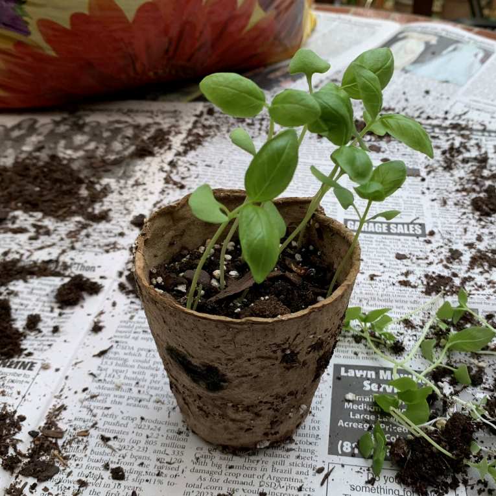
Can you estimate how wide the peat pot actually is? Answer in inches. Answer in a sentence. In reality, the peat pot is 3.6 inches wide.
